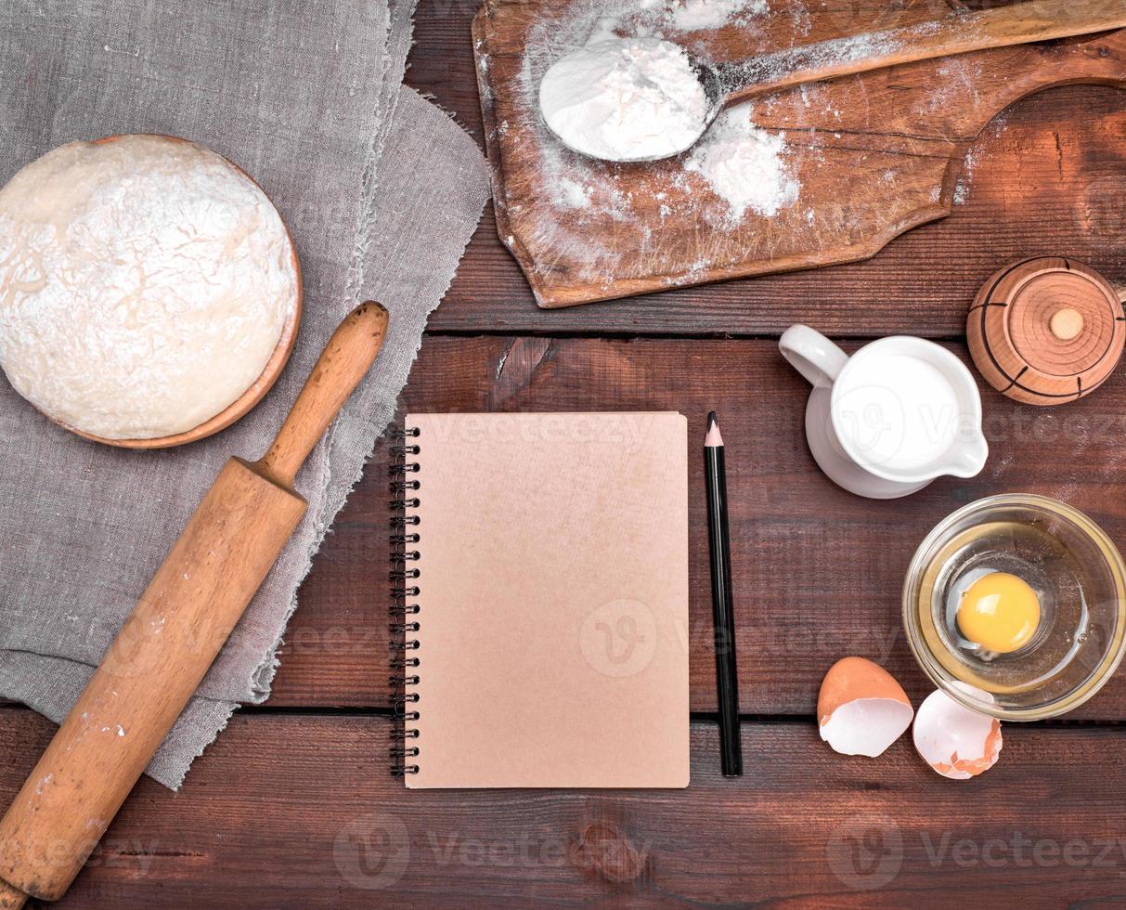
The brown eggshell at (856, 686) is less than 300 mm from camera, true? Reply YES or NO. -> NO
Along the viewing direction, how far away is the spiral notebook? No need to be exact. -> The spiral notebook sits about 548 mm away.
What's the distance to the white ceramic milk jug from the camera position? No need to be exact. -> Estimated at 530 mm.
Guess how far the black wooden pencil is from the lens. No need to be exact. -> Roughly 548 mm from the viewpoint.
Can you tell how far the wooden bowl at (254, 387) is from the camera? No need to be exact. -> Approximately 520 mm.
